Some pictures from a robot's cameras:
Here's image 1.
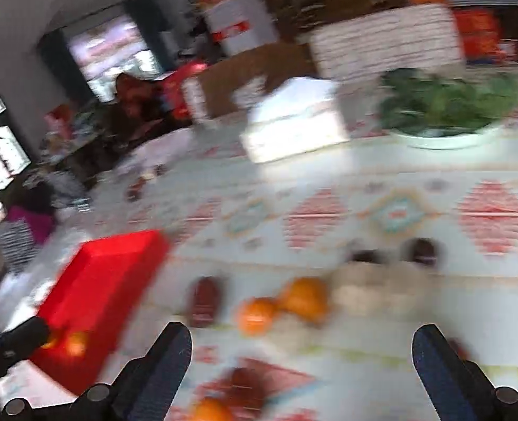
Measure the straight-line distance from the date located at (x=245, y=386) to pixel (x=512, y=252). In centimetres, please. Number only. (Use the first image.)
22.3
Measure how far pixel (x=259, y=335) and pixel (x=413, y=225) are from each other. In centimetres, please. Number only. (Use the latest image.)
16.5
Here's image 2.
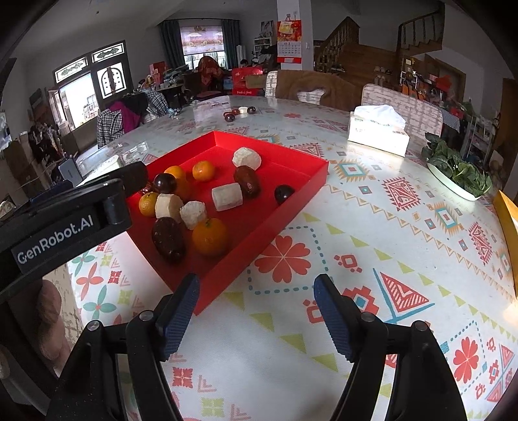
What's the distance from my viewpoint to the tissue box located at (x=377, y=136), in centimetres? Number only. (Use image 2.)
33.1
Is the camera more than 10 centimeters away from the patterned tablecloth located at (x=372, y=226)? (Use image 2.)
Yes.
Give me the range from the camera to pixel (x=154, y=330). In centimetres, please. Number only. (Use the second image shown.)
6.5
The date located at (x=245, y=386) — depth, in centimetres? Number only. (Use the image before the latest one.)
19.2
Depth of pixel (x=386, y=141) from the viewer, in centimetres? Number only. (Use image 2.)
32.7
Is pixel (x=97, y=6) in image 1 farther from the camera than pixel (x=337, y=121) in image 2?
Yes.
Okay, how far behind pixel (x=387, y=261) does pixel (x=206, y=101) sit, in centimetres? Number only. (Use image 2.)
62.8
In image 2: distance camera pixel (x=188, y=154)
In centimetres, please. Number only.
33.3
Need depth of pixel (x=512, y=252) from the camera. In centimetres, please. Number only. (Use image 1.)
19.3
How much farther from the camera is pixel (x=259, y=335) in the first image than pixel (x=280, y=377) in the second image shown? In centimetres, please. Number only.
11.8
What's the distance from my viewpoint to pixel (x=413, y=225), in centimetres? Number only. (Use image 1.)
26.8
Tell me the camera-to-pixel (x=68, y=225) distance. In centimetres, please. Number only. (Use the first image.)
83.0
